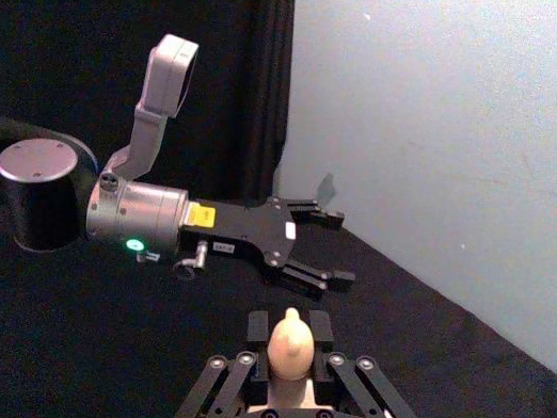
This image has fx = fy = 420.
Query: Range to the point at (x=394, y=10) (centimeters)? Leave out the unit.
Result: 64.6
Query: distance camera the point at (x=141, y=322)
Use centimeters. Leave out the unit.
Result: 44.1
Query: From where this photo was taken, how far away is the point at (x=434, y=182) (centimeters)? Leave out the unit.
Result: 59.4
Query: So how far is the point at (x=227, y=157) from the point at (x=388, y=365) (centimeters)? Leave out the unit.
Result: 71.9
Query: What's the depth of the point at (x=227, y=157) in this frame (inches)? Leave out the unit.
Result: 41.0
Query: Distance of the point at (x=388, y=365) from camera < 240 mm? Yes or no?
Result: No.
